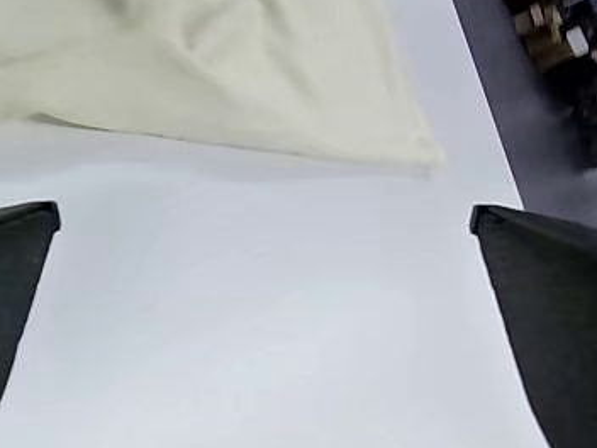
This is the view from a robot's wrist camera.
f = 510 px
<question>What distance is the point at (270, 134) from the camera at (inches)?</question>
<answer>7.7 in or so.</answer>
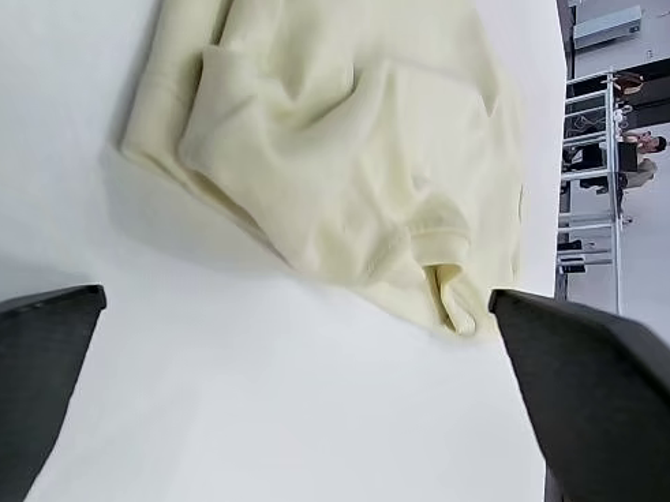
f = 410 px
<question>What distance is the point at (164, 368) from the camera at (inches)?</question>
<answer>4.3 in or so.</answer>
